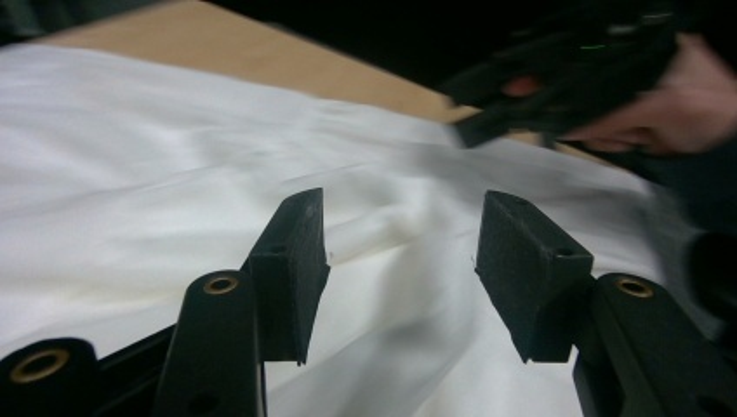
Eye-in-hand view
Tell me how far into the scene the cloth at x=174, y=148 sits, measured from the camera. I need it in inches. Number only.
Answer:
12
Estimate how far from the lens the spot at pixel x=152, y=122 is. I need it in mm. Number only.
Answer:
326
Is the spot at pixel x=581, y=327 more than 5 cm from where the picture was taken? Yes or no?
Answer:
Yes
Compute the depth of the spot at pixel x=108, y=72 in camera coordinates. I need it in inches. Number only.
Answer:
15
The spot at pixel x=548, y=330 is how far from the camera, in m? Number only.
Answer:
0.08
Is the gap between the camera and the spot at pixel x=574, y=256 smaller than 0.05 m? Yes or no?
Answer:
No
